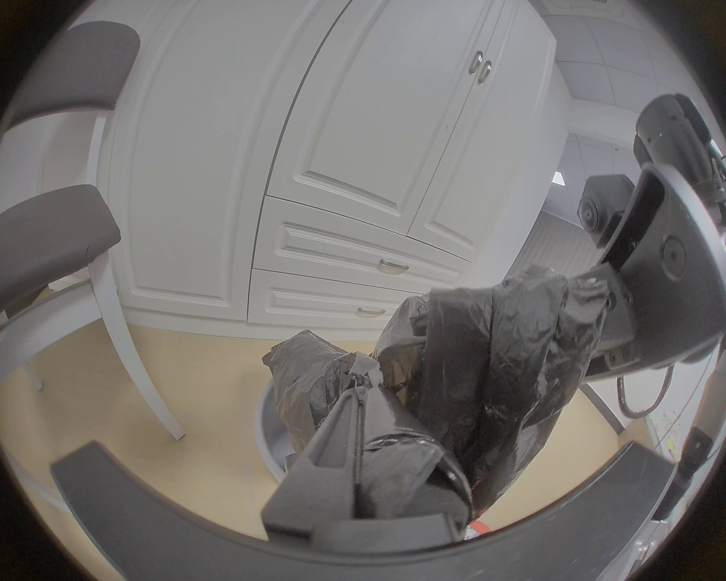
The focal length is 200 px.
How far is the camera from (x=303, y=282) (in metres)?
0.53

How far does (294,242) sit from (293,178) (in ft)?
0.49

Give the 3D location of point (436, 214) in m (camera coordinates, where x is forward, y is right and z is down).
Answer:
(0.568, 0.232, -0.241)

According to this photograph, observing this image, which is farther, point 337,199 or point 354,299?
point 354,299

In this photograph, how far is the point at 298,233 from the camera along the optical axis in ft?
1.48

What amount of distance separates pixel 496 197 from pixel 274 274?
0.81 meters

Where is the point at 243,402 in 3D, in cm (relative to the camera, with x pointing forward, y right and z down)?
(40.2, -29.6, 27.4)

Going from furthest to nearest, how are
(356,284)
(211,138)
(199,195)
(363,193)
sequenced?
(356,284), (363,193), (199,195), (211,138)

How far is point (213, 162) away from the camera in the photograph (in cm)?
29.3

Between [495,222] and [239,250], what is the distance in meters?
0.90

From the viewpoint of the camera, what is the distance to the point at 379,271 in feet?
1.99

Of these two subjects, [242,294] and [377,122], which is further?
[242,294]

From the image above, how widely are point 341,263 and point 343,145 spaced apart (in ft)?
0.98

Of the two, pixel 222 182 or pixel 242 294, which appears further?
pixel 242 294

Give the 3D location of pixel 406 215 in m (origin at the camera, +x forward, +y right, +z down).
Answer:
(0.532, 0.125, -0.219)

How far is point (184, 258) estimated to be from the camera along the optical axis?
0.37m

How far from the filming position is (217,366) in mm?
447

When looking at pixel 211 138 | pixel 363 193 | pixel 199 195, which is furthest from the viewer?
pixel 363 193

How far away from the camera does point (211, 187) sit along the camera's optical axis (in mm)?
318

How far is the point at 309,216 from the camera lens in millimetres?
439

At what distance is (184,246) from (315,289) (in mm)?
363

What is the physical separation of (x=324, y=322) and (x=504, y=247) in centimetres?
193.2

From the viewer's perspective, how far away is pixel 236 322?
52.4cm
